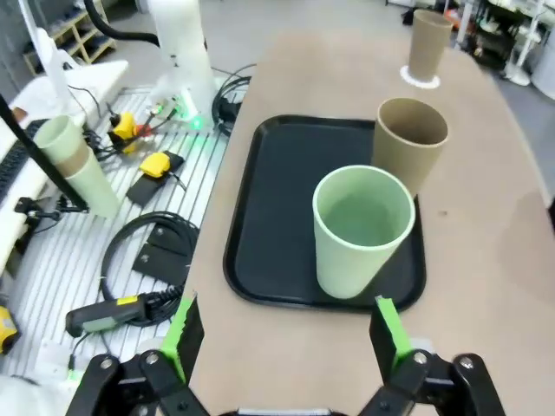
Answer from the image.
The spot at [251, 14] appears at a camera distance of 288.7 centimetres.
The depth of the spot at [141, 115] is 75.5 centimetres.
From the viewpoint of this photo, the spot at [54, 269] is 57.5 centimetres away.
